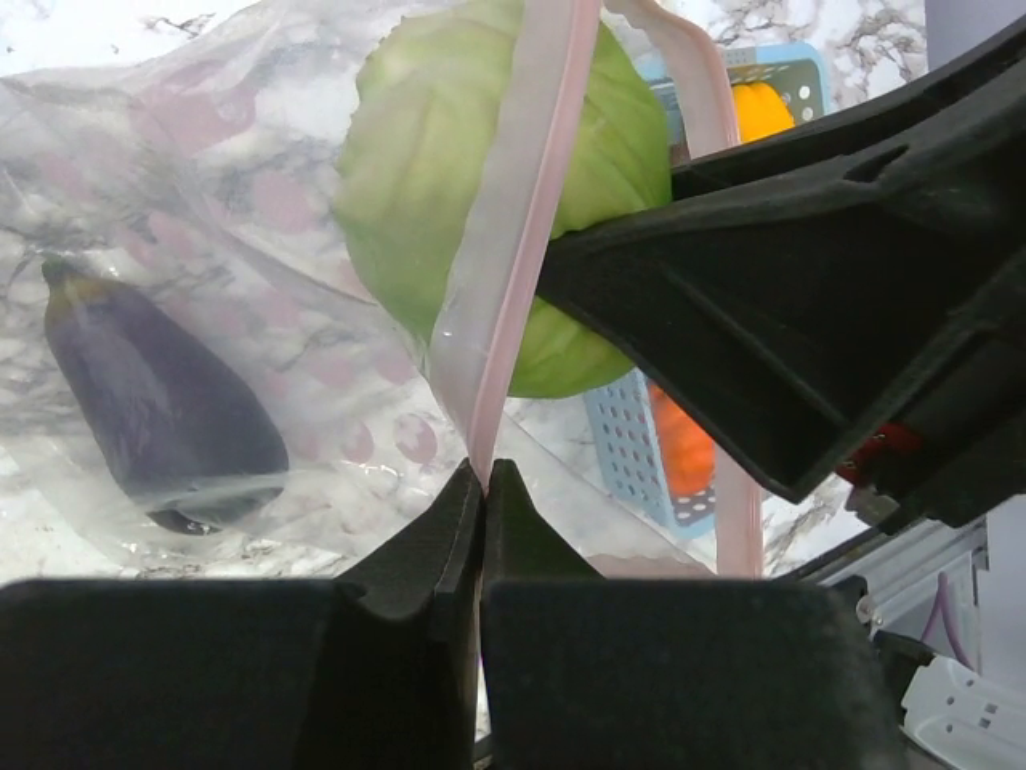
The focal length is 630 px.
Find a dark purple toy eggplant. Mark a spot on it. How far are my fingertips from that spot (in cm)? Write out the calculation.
Where the fingertips would meet: pixel (489, 472), depth ≈ 14.9 cm
Dark purple toy eggplant: pixel (177, 421), depth ≈ 34.1 cm
Ahead = object depth − fingertip depth = 34.1 − 14.9 = 19.2 cm
Right of the fingertips ≈ -18.0 cm
Down from the fingertips ≈ -0.3 cm
Straight-line distance = √(ahead² + right² + down²) = √(19.2² + (-18.0)² + (-0.3)²) = 26.3 cm
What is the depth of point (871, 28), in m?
0.58
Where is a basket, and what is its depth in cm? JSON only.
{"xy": [792, 68], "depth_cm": 43.6}
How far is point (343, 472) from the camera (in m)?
0.40
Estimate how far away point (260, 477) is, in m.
0.37
